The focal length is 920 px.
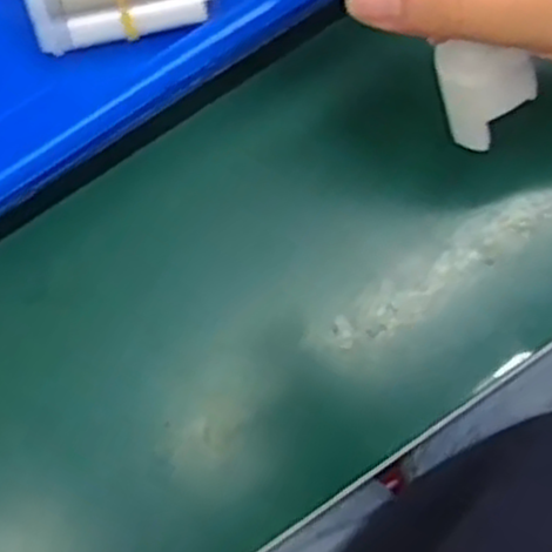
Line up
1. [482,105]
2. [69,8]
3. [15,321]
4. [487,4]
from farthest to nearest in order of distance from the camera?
1. [15,321]
2. [69,8]
3. [482,105]
4. [487,4]

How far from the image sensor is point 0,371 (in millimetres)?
419

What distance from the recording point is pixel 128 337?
0.450 m

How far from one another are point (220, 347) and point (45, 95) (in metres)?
0.171

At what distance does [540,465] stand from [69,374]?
0.229 meters

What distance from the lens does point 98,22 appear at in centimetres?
32.1

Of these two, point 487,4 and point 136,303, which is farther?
point 136,303

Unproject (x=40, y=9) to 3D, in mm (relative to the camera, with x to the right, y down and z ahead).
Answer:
(-81, -91, 312)

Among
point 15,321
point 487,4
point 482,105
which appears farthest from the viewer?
point 15,321

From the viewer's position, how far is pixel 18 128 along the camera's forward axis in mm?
338

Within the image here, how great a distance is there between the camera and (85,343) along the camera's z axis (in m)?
0.436

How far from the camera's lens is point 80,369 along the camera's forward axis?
441 millimetres

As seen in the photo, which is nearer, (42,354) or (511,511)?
(511,511)

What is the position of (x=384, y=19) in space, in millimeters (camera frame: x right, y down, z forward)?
(30, -70, 247)

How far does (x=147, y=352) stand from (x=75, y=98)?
15.9cm

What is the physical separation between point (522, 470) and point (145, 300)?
206 millimetres

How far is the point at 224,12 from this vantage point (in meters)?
0.330

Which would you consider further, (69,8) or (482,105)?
(69,8)

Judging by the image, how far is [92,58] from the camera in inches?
13.41

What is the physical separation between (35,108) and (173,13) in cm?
6.3

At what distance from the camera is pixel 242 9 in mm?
331

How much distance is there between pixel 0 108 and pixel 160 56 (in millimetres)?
65

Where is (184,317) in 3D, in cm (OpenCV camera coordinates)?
(-4.5, 2.0, 45.7)
